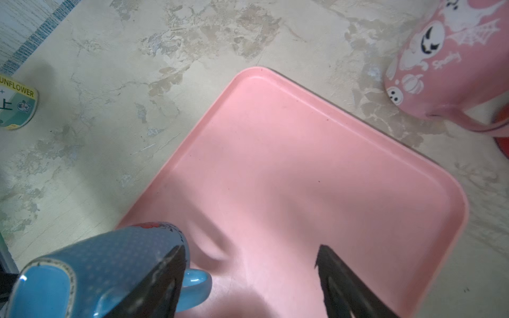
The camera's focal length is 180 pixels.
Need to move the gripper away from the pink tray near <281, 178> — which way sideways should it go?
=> left
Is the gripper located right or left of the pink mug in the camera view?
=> left
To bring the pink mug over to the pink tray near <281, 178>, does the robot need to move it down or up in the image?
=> down
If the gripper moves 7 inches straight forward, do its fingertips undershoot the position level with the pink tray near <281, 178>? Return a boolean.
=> false
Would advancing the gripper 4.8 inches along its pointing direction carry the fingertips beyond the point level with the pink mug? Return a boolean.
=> true
